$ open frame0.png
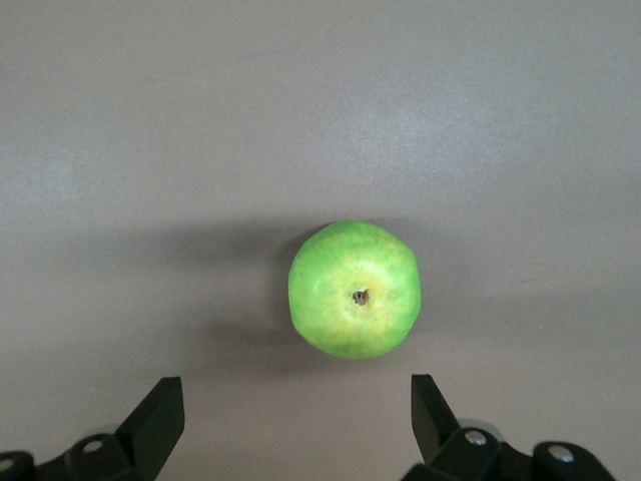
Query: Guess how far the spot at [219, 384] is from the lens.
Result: approx. 0.279 m
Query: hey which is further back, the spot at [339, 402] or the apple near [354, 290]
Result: the spot at [339, 402]
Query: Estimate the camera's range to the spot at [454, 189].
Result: approx. 0.252 m
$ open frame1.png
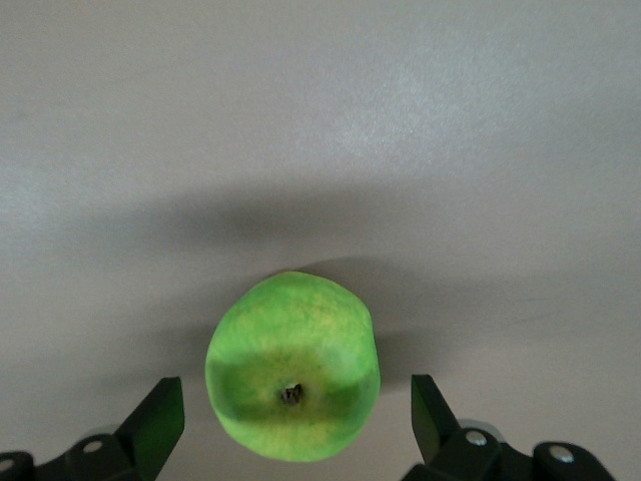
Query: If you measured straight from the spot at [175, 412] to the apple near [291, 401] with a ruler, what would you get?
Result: approx. 0.043 m
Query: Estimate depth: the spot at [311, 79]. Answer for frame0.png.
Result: approx. 0.246 m
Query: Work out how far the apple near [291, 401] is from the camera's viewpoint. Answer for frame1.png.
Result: approx. 0.149 m
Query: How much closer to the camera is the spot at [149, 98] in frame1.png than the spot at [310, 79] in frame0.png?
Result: 0.054 m
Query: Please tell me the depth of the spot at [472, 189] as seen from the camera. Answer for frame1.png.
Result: approx. 0.192 m
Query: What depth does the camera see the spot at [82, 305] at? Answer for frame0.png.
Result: approx. 0.274 m
